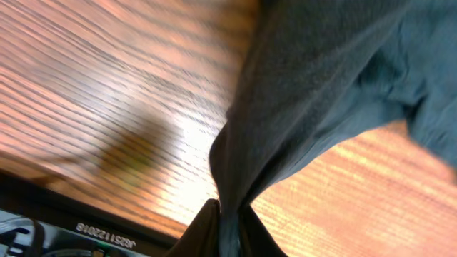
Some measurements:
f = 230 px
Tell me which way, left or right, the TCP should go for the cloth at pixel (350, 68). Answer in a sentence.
The lateral correction needed for the cloth at pixel (350, 68) is to the right.
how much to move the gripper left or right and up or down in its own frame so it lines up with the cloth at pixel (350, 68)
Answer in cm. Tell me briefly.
Go 7.9 centimeters right and 4.2 centimeters up.
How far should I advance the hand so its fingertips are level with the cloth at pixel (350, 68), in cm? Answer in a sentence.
In the gripper's forward direction, the gap from the tips to the cloth at pixel (350, 68) measures 8.1 centimeters.
